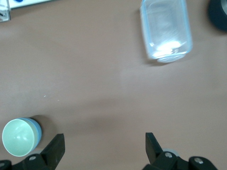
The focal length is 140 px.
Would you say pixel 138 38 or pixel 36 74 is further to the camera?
pixel 36 74

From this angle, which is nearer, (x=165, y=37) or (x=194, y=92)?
(x=165, y=37)

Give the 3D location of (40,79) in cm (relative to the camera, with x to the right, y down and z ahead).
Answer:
(-29.6, -2.3, 54.7)

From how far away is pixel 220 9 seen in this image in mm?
431

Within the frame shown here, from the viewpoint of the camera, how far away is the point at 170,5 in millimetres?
462

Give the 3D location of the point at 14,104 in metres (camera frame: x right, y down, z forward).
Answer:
(-0.412, 0.079, 0.559)

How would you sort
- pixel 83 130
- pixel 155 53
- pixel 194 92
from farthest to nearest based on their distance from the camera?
pixel 83 130
pixel 194 92
pixel 155 53

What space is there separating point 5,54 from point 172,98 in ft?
2.238

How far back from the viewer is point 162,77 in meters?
0.508

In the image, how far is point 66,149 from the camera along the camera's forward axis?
1.802 ft

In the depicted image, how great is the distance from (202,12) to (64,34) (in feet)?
1.693

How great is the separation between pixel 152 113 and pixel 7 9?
698 mm

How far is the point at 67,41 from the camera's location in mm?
532

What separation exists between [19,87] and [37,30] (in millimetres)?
240

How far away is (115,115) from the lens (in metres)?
0.528

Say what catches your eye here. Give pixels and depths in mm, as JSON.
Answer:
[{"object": "blue bowl", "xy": [35, 128], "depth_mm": 496}]

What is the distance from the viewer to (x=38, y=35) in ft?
1.772

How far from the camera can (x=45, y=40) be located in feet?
1.766
